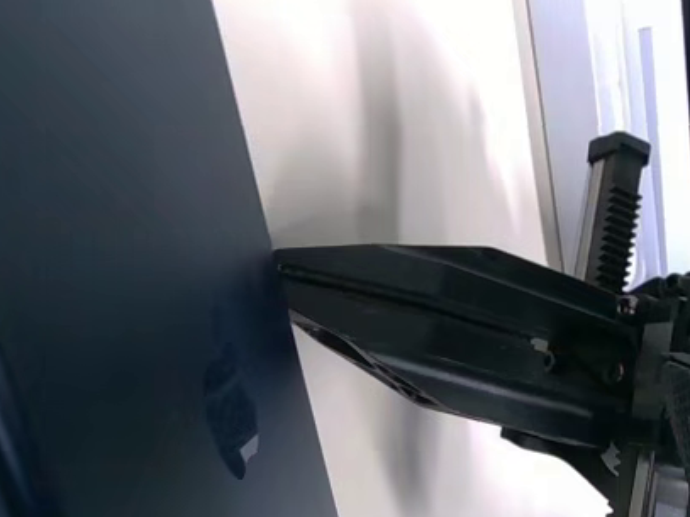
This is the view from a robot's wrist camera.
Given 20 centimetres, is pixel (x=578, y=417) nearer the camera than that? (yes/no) Yes.
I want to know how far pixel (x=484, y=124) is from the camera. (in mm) 212 millimetres.
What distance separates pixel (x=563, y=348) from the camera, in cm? 12.4 centimetres.
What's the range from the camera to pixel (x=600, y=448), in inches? 5.0 inches.
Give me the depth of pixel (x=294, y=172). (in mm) 127 millimetres.
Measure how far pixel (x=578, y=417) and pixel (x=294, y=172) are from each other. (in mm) 71 millimetres.
